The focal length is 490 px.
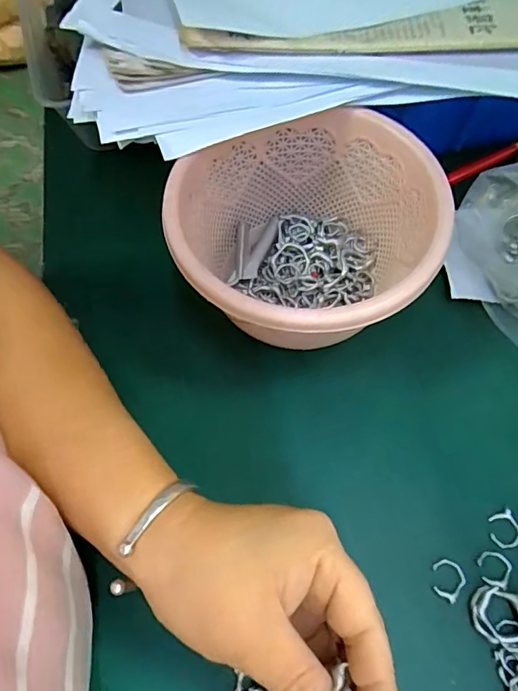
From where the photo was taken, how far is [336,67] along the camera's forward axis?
0.281 metres

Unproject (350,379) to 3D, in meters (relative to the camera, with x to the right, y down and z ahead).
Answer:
(0.054, 0.020, 0.293)

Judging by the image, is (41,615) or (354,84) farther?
(354,84)

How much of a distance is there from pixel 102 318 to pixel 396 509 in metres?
0.217

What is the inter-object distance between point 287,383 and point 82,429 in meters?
0.123

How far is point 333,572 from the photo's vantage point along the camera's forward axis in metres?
0.191

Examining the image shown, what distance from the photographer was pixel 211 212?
307 millimetres

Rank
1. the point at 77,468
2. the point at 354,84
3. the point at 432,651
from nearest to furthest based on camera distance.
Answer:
1. the point at 77,468
2. the point at 432,651
3. the point at 354,84

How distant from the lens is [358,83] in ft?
0.909

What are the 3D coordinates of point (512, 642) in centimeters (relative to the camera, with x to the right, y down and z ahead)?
(12.6, 14.7, 24.4)

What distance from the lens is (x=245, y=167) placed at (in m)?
0.310

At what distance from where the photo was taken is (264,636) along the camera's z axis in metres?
0.182

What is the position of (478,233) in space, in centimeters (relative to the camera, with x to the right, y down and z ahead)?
(14.4, -7.3, 32.3)

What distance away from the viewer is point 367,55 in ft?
0.917

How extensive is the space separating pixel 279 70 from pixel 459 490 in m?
0.262

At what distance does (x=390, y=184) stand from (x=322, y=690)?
0.260 m

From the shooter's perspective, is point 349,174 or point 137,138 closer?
point 137,138

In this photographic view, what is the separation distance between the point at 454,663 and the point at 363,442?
0.378 feet

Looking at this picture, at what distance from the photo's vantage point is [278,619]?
0.185 metres

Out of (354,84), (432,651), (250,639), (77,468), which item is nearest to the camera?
(250,639)

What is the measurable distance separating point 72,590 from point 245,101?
266 mm

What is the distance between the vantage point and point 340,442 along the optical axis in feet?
0.942

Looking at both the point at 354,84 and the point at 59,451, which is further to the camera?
the point at 354,84
